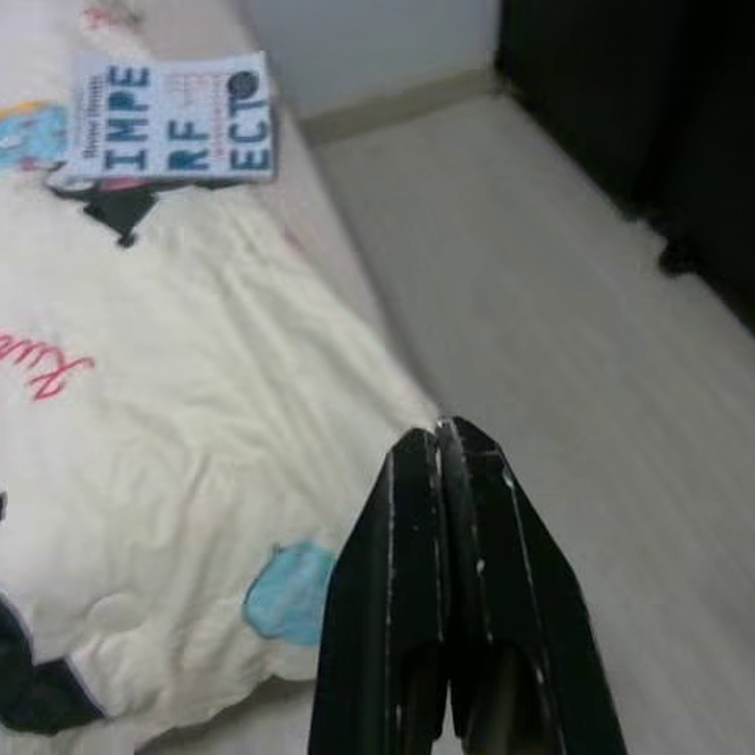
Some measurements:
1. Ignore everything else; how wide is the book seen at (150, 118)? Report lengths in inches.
roughly 7.8 in
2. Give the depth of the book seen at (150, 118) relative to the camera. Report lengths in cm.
I'd say 65.2 cm.
